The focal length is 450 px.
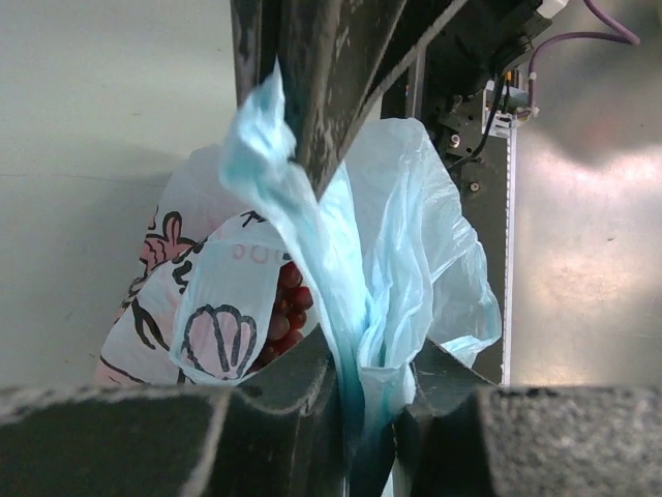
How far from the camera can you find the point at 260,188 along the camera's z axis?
0.082m

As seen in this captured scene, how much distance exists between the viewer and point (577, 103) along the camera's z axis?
0.537 metres

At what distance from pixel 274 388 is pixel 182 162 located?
38.1 centimetres

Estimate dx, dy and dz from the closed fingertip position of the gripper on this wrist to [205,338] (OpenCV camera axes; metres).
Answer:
(-0.068, 0.020, 0.055)

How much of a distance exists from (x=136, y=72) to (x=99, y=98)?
0.136 feet

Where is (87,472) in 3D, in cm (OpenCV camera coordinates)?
(-1.7, 1.5, 3.2)

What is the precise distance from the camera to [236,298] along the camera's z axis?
0.206 meters

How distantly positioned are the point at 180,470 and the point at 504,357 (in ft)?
1.515

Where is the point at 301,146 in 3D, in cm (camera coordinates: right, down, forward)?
(-0.5, -1.8, 8.0)

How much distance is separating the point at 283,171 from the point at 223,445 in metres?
0.053

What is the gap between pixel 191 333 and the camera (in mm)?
204

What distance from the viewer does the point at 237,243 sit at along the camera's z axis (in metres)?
0.208

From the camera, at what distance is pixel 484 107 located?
49.7 cm

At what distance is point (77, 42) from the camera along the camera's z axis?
1.425ft

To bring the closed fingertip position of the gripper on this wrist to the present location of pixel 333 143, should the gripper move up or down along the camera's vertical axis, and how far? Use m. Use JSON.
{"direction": "up", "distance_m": 0.040}

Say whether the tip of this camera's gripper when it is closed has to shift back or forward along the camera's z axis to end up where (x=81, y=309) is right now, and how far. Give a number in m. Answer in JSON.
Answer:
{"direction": "forward", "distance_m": 0.238}

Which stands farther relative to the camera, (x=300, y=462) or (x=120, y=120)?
(x=120, y=120)

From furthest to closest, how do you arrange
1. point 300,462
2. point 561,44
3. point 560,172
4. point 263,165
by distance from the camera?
point 561,44 > point 560,172 > point 263,165 > point 300,462

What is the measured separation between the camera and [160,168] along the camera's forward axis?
1.391ft

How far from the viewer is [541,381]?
445 mm

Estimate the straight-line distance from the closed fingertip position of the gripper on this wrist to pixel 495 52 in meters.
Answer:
0.336

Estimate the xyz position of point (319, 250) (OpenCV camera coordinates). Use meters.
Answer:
(-0.002, 0.000, 0.093)

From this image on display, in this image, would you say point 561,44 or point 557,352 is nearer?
point 557,352

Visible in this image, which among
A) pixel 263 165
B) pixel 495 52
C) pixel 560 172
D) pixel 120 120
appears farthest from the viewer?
pixel 560 172

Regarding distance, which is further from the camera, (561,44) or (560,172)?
(561,44)

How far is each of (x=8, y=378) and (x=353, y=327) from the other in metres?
0.375
